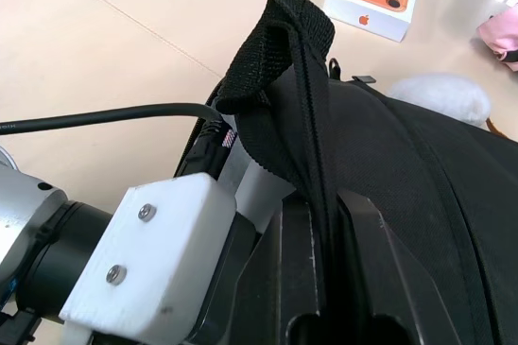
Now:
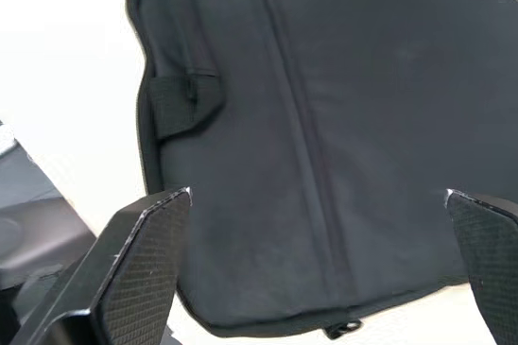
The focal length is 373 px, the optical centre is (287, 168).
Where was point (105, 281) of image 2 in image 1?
on the gripper
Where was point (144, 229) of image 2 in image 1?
on the gripper
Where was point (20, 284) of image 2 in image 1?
out of view
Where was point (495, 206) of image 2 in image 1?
on the gripper
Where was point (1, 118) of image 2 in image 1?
out of view
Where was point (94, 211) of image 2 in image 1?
out of view
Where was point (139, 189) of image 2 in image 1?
out of view
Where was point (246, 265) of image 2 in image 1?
out of view
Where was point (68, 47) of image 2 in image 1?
out of view
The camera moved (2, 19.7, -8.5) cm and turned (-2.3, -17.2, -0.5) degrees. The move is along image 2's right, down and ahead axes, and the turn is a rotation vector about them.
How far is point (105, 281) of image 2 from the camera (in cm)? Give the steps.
Match in image 1: it moves with the camera, so can't triangulate
Depth by eye ≈ 6.1 cm
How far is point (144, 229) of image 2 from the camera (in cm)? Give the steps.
Match in image 1: it moves with the camera, so can't triangulate
Depth by eye ≈ 7.3 cm
